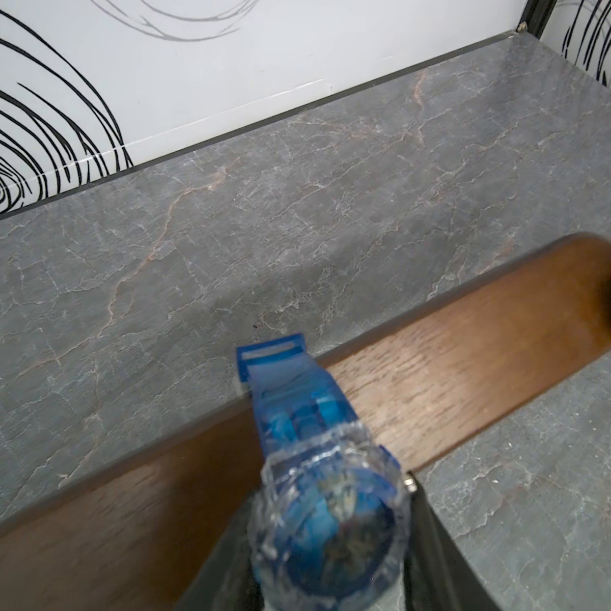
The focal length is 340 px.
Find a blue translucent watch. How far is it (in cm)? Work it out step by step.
Position in the image: (329, 523)
Edges: (261, 477), (399, 467)
Apparent size = sqrt((399 - 261)**2 + (477 - 467)**2) = 138 px
True size ~ 3.1 cm
Distance = focal length * true size / apparent size = 340 * 3.1 / 138 = 7.6 cm
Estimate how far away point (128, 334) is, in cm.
29.1
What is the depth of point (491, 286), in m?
0.127
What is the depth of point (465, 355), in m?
0.120
